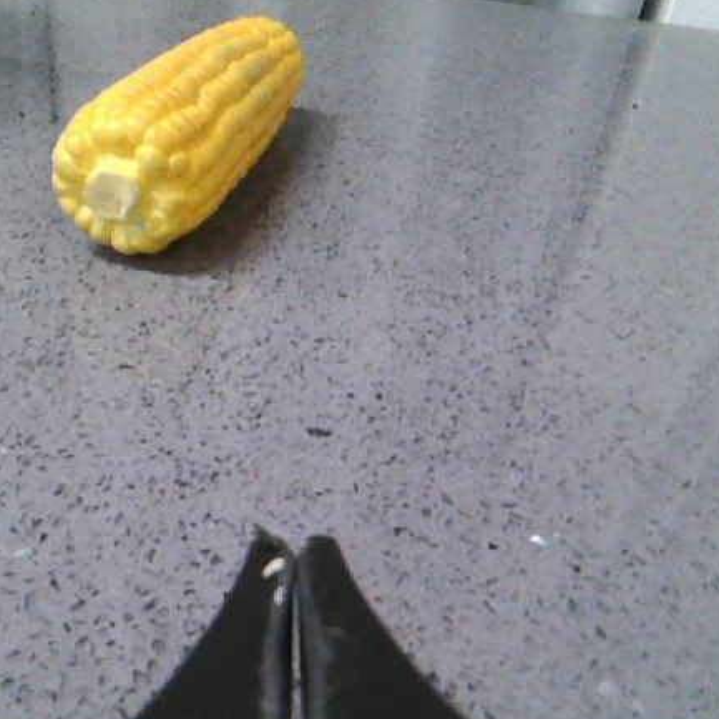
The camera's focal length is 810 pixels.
Q: What forward advance puts the fingertips level with the corn (centimetres)? Format: JSON
A: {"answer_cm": 13.9}
Q: Measure the sideways offset of the corn from the jaws. I need it in centimetres. Format: JSON Positive means right.
A: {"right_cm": -3.9}
